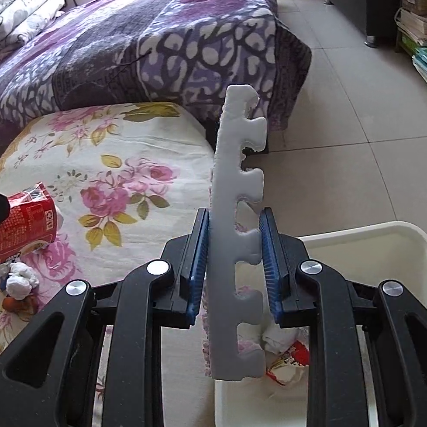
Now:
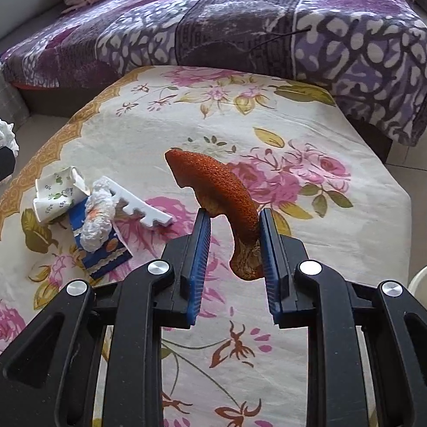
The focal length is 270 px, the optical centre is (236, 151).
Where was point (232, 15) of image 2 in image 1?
[90, 56]
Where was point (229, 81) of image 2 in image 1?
[91, 117]
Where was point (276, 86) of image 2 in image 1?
[126, 112]
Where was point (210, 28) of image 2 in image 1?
[75, 73]
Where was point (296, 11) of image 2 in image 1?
[140, 38]
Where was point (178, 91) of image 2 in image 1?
[55, 136]
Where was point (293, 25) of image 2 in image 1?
[136, 53]
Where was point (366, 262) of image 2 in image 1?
hidden
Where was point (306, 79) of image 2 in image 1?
[158, 96]
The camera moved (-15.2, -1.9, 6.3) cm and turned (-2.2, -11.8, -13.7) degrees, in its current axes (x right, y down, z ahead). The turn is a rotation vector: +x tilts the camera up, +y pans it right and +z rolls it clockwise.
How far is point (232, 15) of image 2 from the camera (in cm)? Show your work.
Match in image 1: (90, 56)
Lens distortion: too large to triangulate
Depth by eye ≈ 51.1 cm
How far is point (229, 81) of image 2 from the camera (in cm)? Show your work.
Match in image 1: (91, 117)
Lens distortion: too large to triangulate
Depth by eye ≈ 47.7 cm
